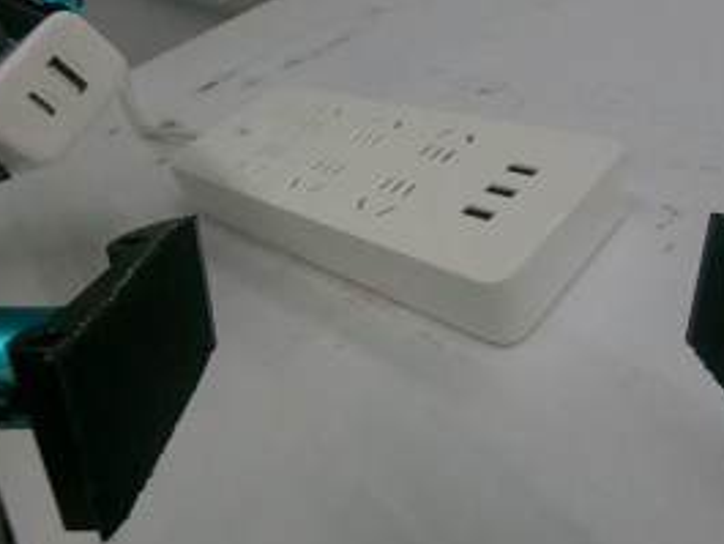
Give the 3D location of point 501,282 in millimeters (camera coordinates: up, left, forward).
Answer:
(-3, -43, 179)

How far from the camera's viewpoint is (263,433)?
0.201 metres

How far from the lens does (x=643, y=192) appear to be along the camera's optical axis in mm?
235

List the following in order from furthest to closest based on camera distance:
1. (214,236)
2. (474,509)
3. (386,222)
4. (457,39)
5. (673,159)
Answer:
(457,39), (214,236), (673,159), (386,222), (474,509)

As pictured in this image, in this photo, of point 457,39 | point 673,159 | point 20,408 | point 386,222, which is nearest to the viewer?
point 20,408

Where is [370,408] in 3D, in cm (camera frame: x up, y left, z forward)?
(-4.5, -0.3, 19.6)

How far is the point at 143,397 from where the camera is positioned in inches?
3.15

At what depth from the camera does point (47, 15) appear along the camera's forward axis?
0.210 metres

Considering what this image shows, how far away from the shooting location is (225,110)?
0.433 metres

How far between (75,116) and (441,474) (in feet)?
0.514

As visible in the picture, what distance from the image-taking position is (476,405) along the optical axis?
184mm

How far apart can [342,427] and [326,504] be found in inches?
1.02

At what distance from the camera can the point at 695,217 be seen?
0.708ft

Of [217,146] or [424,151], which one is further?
[217,146]

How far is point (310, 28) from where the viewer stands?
52.6cm

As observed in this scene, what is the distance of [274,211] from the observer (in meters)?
0.256

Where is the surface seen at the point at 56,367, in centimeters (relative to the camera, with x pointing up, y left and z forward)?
(-1.0, 3.2, 6.4)

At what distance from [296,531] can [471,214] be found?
11.7cm

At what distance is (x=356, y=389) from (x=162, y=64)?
47.5cm

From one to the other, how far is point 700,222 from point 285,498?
0.176 m

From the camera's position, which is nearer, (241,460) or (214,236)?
(241,460)

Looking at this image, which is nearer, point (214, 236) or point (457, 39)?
point (214, 236)

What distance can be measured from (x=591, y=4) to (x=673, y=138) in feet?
0.612
